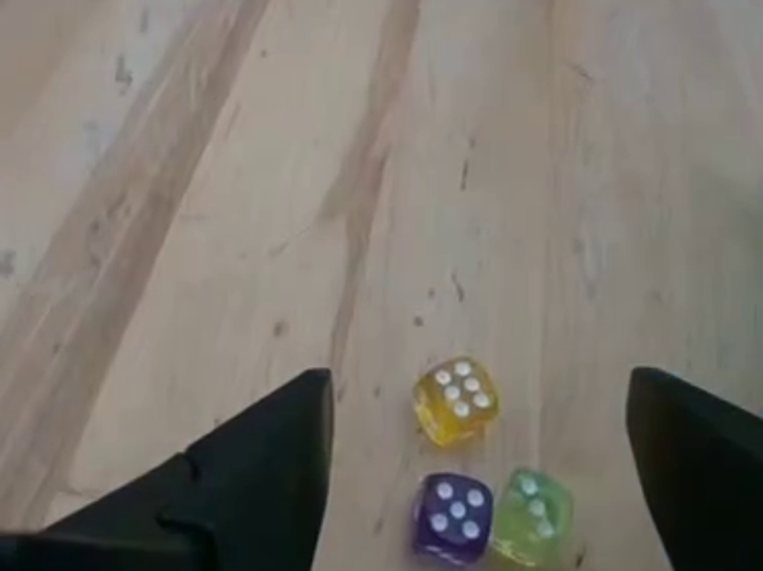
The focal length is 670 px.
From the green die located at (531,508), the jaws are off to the left as seen in the photo.
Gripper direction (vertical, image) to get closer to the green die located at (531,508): down.
